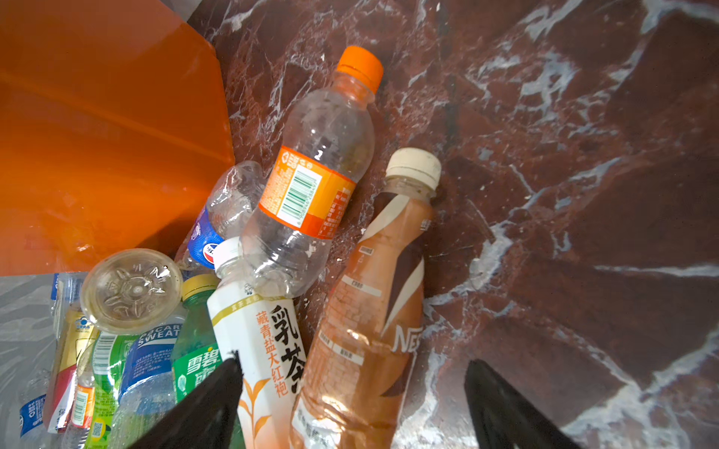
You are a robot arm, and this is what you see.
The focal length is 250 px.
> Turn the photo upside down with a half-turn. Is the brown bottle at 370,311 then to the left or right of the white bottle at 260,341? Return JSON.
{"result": "left"}
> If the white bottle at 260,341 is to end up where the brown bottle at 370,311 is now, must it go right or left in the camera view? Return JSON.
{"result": "right"}
